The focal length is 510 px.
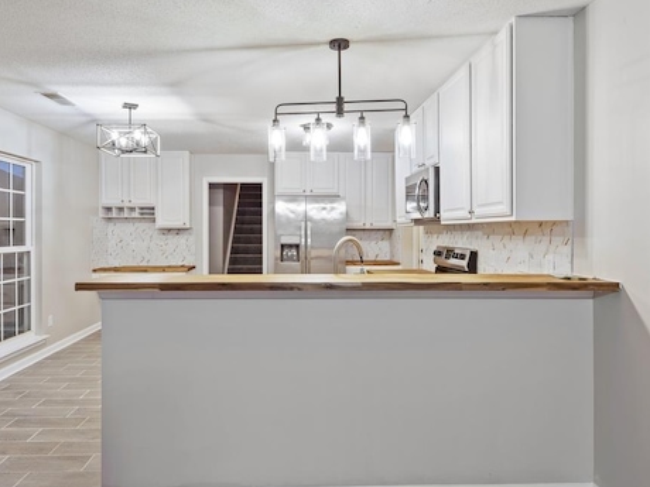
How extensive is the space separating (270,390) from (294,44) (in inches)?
73.3

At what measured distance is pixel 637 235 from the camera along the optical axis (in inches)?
80.5

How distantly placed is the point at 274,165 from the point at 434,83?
121 inches

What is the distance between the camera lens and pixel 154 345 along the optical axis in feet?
7.45

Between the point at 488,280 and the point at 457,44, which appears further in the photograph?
the point at 457,44

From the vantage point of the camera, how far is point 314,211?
608cm

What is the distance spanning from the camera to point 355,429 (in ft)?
7.70

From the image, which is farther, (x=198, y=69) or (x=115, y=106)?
(x=115, y=106)

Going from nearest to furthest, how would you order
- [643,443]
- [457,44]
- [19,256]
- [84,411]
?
1. [643,443]
2. [457,44]
3. [84,411]
4. [19,256]

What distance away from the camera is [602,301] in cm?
231

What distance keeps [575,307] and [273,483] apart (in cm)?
162

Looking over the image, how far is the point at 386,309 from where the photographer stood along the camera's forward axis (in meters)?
2.34

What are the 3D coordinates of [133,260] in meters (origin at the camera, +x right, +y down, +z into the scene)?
(-2.47, 0.22, 6.41)

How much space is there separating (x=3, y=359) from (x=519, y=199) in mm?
4309

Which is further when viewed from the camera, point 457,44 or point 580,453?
point 457,44

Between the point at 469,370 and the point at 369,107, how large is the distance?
255 centimetres

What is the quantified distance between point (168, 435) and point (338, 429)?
78cm

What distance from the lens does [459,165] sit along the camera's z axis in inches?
125

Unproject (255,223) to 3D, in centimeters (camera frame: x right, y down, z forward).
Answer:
(-124, -35, 888)

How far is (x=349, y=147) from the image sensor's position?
233 inches

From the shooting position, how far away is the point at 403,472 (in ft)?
7.74

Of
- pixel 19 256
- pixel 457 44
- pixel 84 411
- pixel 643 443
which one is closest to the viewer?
pixel 643 443

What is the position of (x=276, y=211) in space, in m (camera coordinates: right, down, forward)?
(-0.59, -0.39, 6.03)
